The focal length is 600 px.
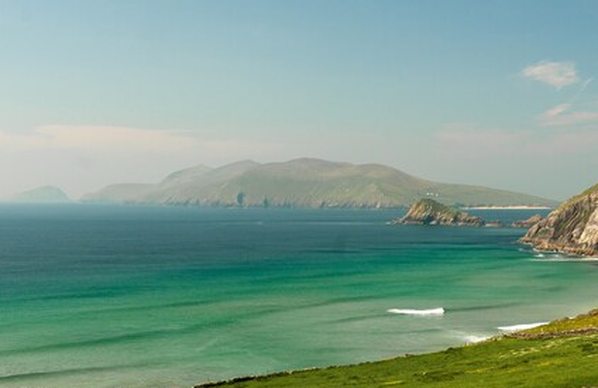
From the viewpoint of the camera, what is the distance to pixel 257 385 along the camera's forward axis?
62833 millimetres

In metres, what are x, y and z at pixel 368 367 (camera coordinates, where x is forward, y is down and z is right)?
(66.90, 19.95, 7.97)

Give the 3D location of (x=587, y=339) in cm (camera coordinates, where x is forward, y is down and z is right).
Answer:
(6633, 1667, 3273)

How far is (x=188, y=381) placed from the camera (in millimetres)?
74200

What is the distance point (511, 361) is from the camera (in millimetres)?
60220

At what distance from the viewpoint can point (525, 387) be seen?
139ft

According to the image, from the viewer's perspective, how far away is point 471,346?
72.9 metres

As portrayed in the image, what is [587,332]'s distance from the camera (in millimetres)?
74013

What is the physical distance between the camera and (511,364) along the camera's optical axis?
5831 centimetres

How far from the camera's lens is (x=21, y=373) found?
3120 inches

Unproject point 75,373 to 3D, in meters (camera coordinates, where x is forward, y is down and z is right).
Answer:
(78.42, 23.92, -29.47)

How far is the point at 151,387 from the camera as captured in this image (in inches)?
2819
